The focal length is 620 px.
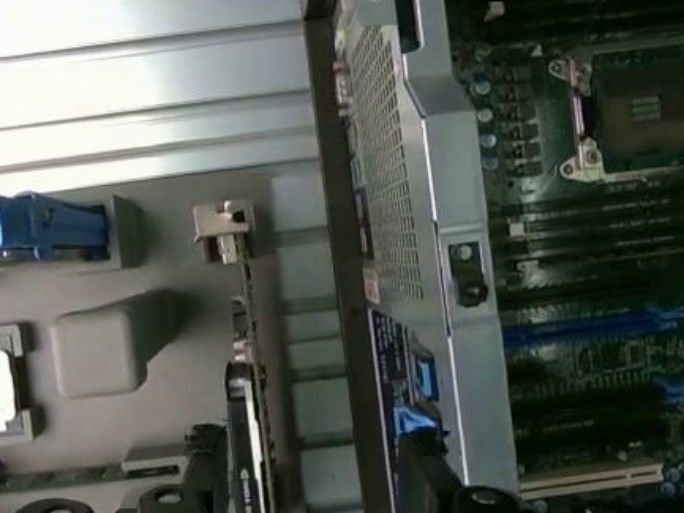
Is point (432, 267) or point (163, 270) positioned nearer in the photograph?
point (432, 267)

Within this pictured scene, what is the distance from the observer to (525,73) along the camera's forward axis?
349mm

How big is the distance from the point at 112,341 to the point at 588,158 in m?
0.271

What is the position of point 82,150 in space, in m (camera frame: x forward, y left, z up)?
(0.346, 0.149, 0.061)

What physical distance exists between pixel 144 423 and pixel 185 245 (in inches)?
4.11

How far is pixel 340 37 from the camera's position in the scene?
1.060ft

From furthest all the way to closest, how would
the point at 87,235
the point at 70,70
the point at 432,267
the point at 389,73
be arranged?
the point at 70,70, the point at 87,235, the point at 389,73, the point at 432,267

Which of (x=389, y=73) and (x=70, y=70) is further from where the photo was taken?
(x=70, y=70)

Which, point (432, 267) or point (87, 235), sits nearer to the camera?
point (432, 267)

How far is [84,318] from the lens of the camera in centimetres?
20.6

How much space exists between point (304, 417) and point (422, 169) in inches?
8.23

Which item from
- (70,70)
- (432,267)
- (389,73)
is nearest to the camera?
(432,267)

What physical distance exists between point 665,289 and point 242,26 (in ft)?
0.923

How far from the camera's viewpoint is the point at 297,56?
35.6cm

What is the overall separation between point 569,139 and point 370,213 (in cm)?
12.9

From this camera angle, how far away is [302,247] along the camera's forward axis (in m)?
0.359

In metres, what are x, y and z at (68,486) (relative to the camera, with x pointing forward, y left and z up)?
(0.318, 0.146, -0.124)

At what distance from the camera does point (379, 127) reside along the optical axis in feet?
0.831

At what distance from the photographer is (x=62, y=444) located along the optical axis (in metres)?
0.337

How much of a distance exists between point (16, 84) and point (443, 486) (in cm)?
33.5

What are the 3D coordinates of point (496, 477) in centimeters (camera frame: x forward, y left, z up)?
(19.7, -4.8, -6.9)

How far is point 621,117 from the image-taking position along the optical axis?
357 mm

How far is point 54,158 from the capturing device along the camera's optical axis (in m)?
0.344
